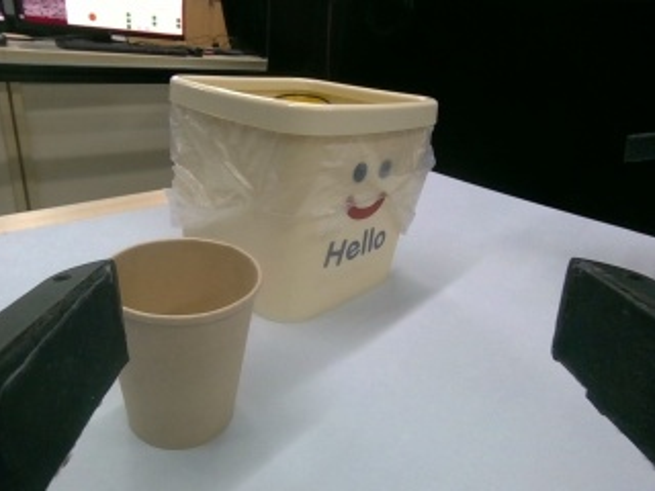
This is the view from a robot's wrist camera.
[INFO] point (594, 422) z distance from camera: 0.26 meters
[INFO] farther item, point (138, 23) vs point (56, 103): point (138, 23)
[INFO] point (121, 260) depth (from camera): 0.20 meters
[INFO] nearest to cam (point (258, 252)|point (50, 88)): point (258, 252)
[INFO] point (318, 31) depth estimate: 1.41 meters
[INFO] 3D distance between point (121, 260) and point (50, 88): 1.38 meters
